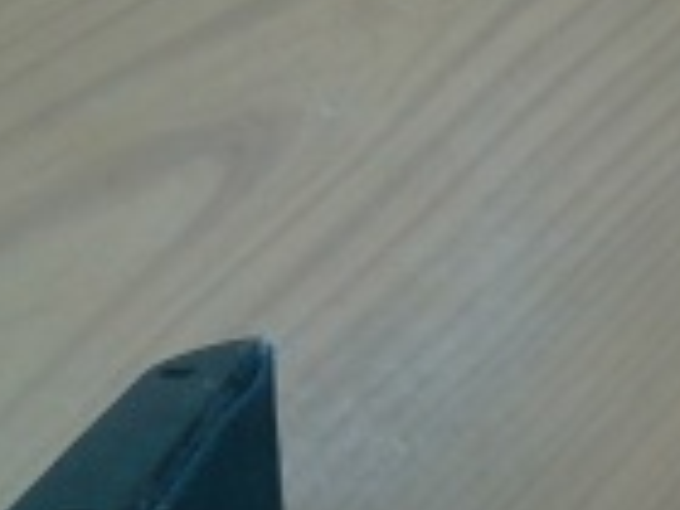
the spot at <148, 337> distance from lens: 16 cm
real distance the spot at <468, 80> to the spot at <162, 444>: 11 cm
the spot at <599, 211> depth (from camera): 17 cm
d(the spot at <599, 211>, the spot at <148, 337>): 7 cm
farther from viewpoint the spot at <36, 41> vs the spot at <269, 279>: The spot at <36, 41>
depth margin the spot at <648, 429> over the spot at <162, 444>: 6 cm
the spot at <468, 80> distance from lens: 18 cm
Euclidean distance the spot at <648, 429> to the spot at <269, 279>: 6 cm
